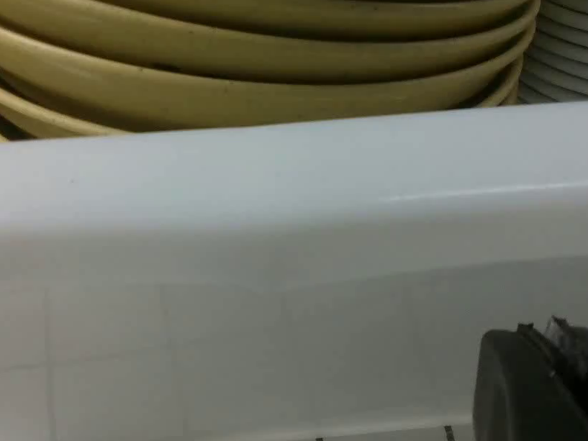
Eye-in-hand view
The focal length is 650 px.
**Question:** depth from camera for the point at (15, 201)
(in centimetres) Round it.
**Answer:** 14 cm

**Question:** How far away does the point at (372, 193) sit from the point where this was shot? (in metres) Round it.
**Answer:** 0.14 m

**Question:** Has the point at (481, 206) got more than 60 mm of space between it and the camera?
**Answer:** yes

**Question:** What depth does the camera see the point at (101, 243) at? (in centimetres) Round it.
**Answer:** 14 cm

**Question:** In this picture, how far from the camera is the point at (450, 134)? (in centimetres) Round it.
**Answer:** 15 cm

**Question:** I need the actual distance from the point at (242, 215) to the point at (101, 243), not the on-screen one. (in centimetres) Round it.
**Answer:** 3 cm

